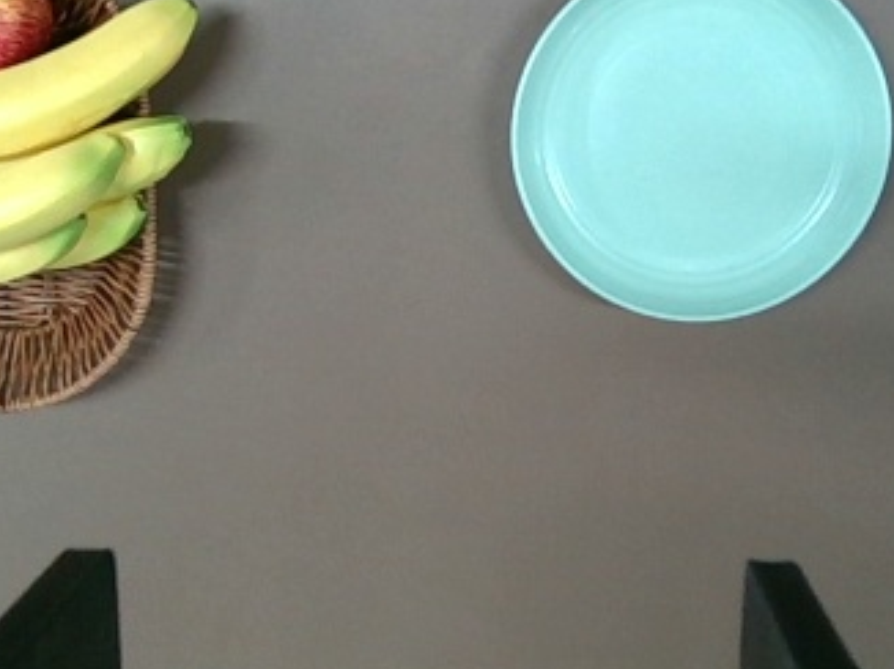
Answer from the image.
[INFO] the mint-green plate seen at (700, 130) forward distance from tips along the approach axis: 42 cm
[INFO] the mint-green plate lateral position vs fingertips: Right 12 cm
[INFO] the mint-green plate height off gripper centerline, wrist view: Up 7 cm
